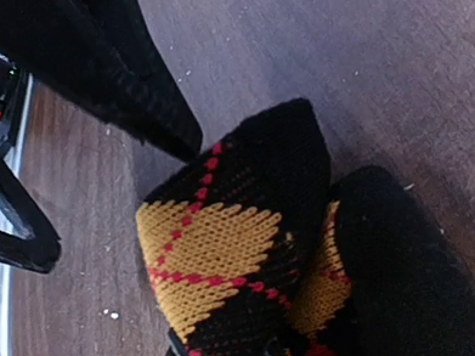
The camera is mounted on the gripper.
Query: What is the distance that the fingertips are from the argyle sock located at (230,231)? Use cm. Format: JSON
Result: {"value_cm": 3.6}
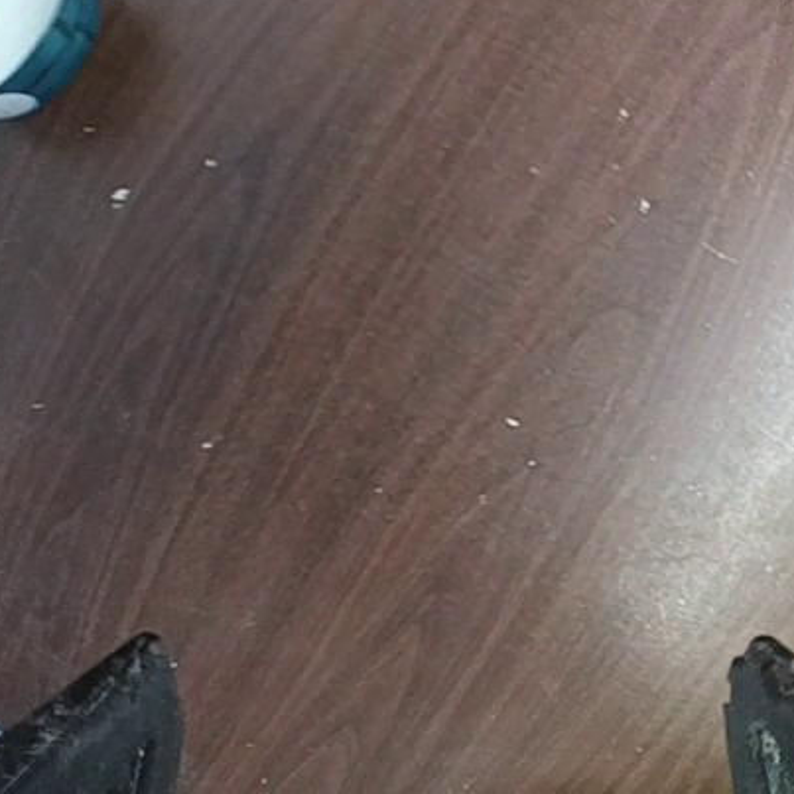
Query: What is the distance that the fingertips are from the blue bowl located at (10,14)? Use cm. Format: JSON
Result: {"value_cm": 39.7}
